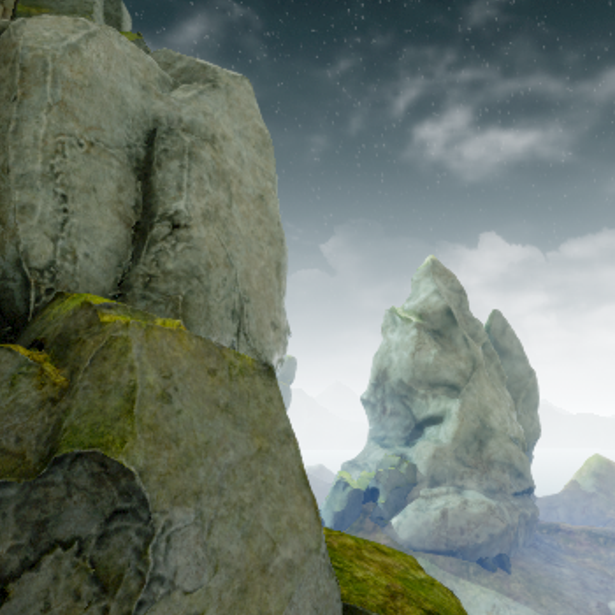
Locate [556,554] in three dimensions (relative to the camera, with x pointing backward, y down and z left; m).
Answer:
(-49.34, 20.85, -21.62)

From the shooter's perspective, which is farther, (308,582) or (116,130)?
(116,130)

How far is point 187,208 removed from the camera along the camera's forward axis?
12.7 m

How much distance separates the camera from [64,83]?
36.8 feet

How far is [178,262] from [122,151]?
2709mm

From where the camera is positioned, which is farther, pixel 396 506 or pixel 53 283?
pixel 396 506

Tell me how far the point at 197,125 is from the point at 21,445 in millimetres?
8995

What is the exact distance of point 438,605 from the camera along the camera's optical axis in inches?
416

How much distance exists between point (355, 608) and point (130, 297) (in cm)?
694

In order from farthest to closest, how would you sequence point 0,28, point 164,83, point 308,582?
point 164,83 → point 0,28 → point 308,582

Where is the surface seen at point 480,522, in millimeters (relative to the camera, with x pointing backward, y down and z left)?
(-44944, 16345, -13687)

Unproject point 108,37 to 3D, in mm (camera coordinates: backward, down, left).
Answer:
(-12301, -6001, 4342)

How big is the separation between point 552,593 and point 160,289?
42.4 metres

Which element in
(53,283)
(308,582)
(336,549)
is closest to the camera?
(308,582)

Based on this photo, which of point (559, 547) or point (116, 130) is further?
point (559, 547)

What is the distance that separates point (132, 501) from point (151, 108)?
9.45 meters

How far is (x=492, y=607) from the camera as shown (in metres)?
40.8

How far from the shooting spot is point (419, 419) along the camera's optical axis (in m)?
56.9

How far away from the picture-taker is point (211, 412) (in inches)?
341

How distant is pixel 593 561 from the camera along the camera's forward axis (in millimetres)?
49062

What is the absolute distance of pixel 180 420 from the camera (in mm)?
8220

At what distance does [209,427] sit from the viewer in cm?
850

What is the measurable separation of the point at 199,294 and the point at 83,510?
5871mm
